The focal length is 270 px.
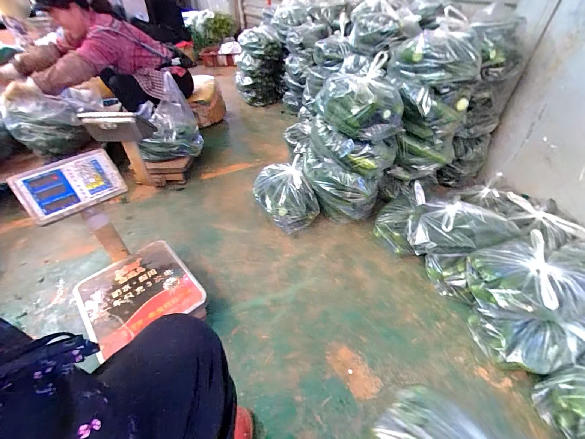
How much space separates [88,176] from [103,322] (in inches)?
16.37

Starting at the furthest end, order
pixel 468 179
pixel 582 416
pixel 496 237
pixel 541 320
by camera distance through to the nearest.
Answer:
1. pixel 468 179
2. pixel 496 237
3. pixel 541 320
4. pixel 582 416

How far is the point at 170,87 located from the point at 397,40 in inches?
39.90

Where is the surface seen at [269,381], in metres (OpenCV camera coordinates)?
(-0.062, 0.432, 0.722)

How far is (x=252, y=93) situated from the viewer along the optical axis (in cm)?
198.6

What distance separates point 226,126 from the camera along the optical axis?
1862 millimetres

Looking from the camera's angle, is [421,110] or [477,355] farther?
[421,110]

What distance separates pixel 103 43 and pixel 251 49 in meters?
0.910

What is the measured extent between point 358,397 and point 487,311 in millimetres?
445

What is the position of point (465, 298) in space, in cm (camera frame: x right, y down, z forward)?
(55.2, 25.4, 86.3)

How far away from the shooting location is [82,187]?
77.2 centimetres

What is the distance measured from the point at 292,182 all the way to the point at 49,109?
40.93 inches

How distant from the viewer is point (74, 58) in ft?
3.568

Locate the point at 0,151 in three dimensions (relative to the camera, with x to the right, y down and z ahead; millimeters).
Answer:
(-1214, -281, 1121)

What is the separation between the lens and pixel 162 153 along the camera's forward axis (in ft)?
4.236

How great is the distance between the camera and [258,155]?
4.988 ft

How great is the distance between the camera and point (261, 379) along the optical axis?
0.727 metres

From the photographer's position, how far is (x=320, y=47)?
59.20 inches

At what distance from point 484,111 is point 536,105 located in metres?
0.181

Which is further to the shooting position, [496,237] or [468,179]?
[468,179]

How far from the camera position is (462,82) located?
0.895 meters

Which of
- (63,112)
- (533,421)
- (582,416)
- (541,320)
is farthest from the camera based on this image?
(63,112)

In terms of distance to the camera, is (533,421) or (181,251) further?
(181,251)
